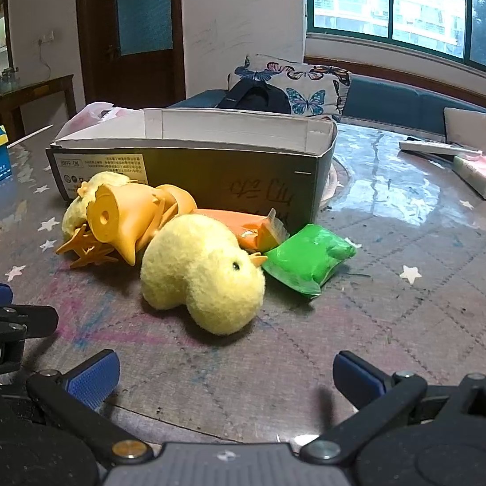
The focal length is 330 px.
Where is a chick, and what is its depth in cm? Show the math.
Location: (195, 263)
Endpoints: (147, 247), (262, 297)
Size in pixels = √((262 − 147)² + (297 − 247)²) = 125 px
Physical size ≈ 7.5 cm
Depth = focal length × physical size / size in pixels = 330 × 7.5 / 125 = 19.8 cm
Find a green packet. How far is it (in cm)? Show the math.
Location: (303, 263)
Endpoints: (287, 239), (330, 276)
Size in pixels = √((330 − 287)² + (276 − 239)²) = 57 px
Physical size ≈ 3.8 cm
Depth = focal length × physical size / size in pixels = 330 × 3.8 / 57 = 22.0 cm
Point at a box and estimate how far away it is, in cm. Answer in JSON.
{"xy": [254, 163], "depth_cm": 24.2}
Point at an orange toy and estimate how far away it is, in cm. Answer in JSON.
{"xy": [259, 233], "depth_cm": 21.2}
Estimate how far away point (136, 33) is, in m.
2.053
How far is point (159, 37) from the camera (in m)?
2.040
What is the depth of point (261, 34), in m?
1.699
